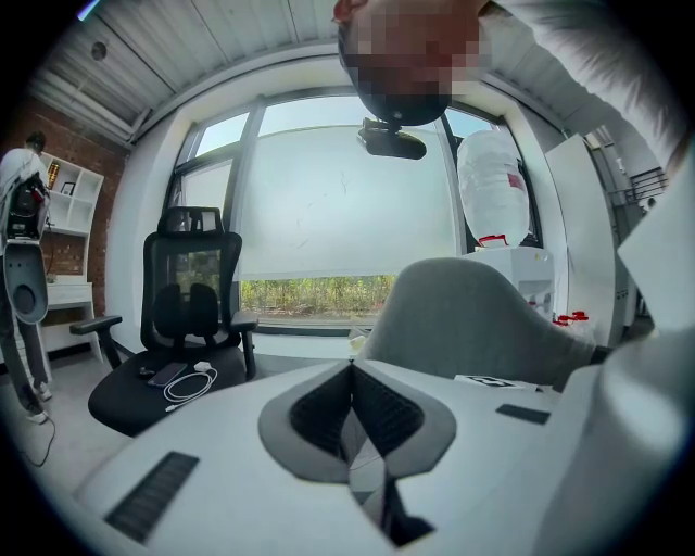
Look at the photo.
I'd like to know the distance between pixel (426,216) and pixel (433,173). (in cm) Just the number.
37.9
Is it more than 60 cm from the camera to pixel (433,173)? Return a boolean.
true
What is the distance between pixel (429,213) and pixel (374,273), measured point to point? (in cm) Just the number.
58.1
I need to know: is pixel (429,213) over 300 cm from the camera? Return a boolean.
false
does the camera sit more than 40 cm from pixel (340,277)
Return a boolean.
true
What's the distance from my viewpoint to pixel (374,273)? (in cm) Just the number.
105.6
